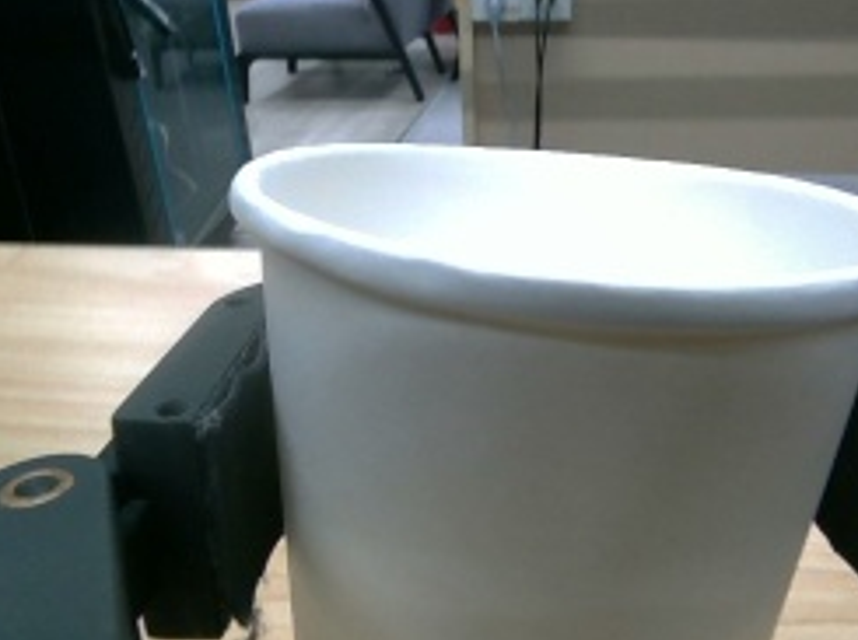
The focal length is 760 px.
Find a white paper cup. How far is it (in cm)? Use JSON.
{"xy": [576, 326], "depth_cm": 5.3}
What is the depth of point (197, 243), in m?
1.686
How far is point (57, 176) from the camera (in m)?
1.273
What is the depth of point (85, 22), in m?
1.220
